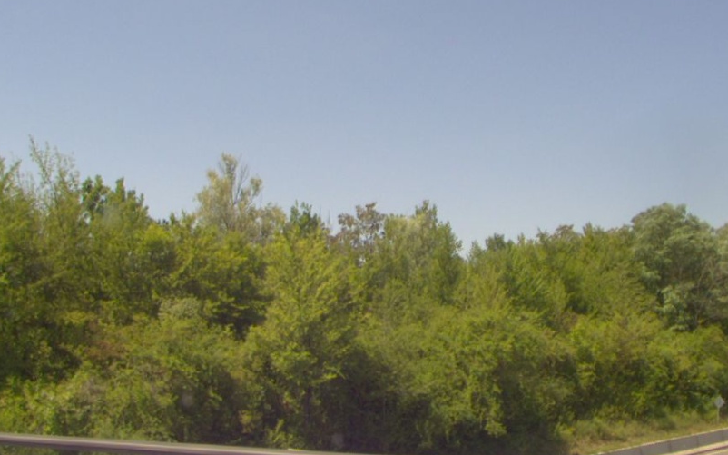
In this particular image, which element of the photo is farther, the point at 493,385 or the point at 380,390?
the point at 493,385

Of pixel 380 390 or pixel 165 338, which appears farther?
pixel 380 390

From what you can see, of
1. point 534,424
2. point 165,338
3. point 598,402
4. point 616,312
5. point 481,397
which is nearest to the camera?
point 165,338

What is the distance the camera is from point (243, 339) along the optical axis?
4387cm

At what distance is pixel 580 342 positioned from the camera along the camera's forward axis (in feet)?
187

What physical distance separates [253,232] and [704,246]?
3778 cm

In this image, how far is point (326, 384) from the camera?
40845mm

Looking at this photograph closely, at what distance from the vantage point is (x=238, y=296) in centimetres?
4362

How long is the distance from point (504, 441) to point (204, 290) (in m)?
18.3

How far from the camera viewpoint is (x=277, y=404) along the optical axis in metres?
40.5

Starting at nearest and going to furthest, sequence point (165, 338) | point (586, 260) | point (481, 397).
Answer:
point (165, 338) → point (481, 397) → point (586, 260)

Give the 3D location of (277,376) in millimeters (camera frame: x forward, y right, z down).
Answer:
(43585, -4322, 7061)

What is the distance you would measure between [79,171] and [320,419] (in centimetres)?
1554

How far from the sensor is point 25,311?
40.8 metres

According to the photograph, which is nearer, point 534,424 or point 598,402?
point 534,424

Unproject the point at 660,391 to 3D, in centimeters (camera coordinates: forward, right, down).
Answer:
(6091, 2008, 1075)

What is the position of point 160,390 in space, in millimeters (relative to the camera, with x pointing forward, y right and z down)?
(37441, -8784, 6685)

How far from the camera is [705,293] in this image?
7260cm

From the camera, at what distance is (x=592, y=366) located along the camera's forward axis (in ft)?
182

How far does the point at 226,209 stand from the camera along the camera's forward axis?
5525 centimetres

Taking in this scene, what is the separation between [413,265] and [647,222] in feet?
78.2

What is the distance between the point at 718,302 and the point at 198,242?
46.2 meters

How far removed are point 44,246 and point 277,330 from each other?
10.7 meters
